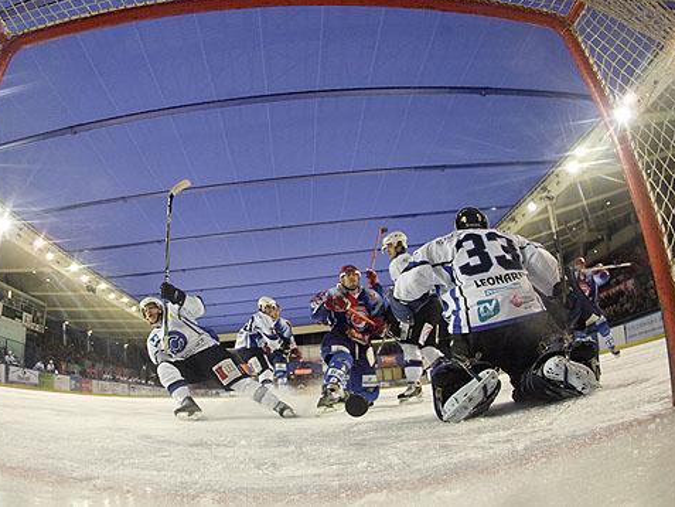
camera range gap the hockey stick at (167, 269) over the ice hockey player at (491, 320)	2.9 ft
the white jersey at (480, 276) camera depth	9.2 ft
pixel (279, 276) range from camera	13.9 ft
line length pixel (552, 152) to the hockey stick at (167, 269)	8.9 ft
straight-line distance the white jersey at (480, 276) to the ice hockey player at (491, 320)	0.8 ft
measured depth of the hockey skate at (471, 398)	8.2 ft
camera depth of pixel (552, 152)	11.9 ft
measured depth of pixel (655, 75)	9.9 ft
